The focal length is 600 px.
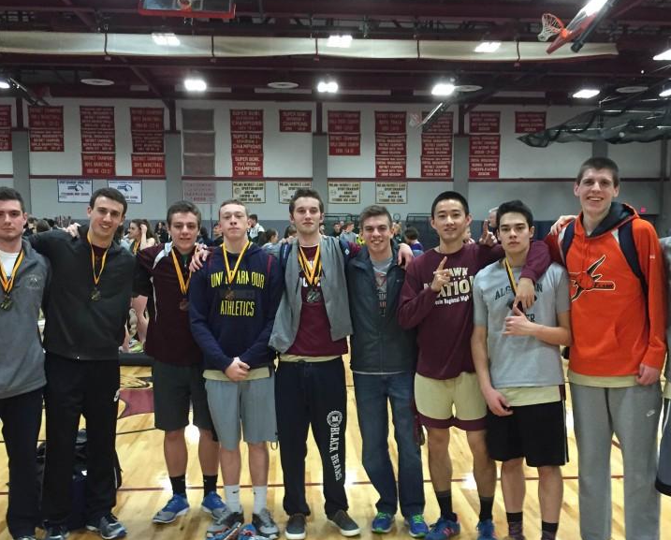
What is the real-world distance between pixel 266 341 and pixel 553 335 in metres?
1.48

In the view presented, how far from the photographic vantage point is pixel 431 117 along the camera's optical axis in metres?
15.5

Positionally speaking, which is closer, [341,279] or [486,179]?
[341,279]

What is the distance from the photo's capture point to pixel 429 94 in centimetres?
1701

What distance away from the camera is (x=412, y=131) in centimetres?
1704

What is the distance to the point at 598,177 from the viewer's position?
9.47 feet

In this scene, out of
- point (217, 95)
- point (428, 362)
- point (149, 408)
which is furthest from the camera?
point (217, 95)

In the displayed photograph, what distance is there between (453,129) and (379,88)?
2624 millimetres

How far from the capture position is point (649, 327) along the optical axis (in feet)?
9.04

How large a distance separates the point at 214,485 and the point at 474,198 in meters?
14.6

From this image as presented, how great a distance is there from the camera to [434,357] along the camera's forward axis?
10.4 ft

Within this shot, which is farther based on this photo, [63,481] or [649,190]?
[649,190]

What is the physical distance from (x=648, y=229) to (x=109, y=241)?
281 centimetres

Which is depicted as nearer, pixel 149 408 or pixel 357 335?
pixel 357 335

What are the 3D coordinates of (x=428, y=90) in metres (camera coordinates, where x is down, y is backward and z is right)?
(-4.89, -16.70, 2.53)

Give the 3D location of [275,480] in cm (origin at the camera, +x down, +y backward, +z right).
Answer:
(149, -422, -42)

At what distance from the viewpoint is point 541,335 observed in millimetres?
2870

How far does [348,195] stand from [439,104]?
11.1ft

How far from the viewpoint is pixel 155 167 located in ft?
54.3

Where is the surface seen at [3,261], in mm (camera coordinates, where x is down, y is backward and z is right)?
(-42, -3157, -1719)

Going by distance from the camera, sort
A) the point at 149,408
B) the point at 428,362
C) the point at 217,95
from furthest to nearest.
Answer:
the point at 217,95 > the point at 149,408 > the point at 428,362

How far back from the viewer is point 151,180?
16.6m

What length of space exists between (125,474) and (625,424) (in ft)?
11.1
